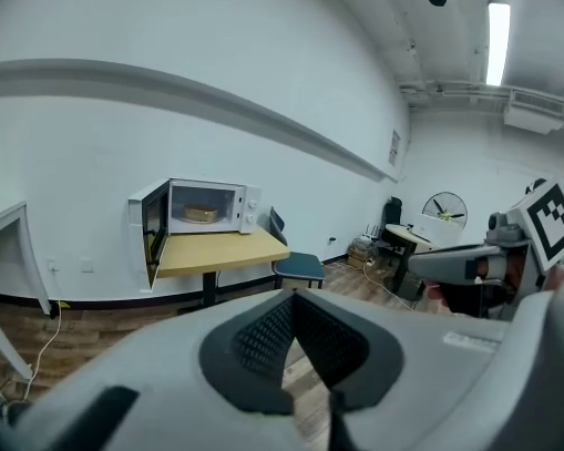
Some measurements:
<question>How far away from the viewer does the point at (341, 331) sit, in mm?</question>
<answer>It's roughly 71 mm from the lens.</answer>
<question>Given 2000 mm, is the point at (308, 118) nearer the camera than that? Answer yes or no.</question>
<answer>yes</answer>
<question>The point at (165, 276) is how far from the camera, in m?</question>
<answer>It's roughly 0.482 m from the lens.</answer>
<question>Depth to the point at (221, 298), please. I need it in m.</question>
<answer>1.339 m, roughly.</answer>
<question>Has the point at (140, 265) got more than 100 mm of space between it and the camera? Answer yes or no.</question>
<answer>yes</answer>
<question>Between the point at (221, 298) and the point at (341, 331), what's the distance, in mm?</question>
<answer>The distance is about 1495 mm.</answer>
